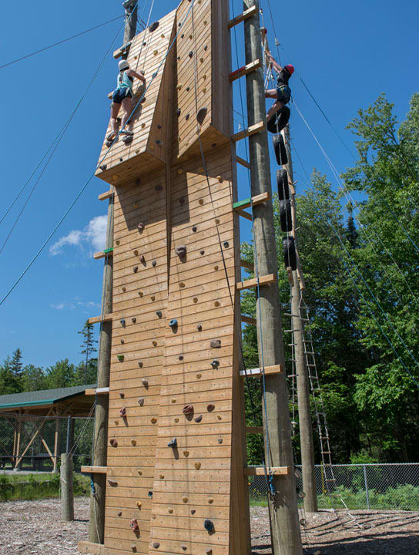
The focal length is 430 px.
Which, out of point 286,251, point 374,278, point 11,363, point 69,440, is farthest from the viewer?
point 11,363

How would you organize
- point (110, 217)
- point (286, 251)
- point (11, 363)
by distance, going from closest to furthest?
point (286, 251)
point (110, 217)
point (11, 363)

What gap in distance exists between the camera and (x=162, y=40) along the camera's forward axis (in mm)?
7859

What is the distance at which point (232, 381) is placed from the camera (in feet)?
17.9

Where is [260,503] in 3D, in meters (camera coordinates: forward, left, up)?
(12.16, -1.45, -6.41)

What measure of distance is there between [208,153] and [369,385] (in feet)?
44.0

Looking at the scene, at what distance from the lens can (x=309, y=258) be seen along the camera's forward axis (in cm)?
2325

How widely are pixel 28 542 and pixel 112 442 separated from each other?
2.21m

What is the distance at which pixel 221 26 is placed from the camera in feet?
23.4

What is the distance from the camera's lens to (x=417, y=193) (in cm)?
1642

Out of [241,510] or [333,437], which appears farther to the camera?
[333,437]

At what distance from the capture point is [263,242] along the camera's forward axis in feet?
19.6

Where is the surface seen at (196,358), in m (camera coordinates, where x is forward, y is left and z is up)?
(5.89, 0.17, -1.11)

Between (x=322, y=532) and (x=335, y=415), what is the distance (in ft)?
44.7

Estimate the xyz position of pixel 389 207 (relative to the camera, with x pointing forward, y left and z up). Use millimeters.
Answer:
(17734, -7433, 2881)

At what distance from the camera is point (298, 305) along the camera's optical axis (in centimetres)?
1094

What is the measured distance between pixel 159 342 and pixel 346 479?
31.1ft

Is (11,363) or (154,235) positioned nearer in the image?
(154,235)

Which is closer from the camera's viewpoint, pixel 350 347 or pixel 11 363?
pixel 350 347

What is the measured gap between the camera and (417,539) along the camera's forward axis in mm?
6773

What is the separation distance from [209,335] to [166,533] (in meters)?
2.52

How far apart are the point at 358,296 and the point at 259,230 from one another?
54.7ft

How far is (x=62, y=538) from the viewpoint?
734 centimetres
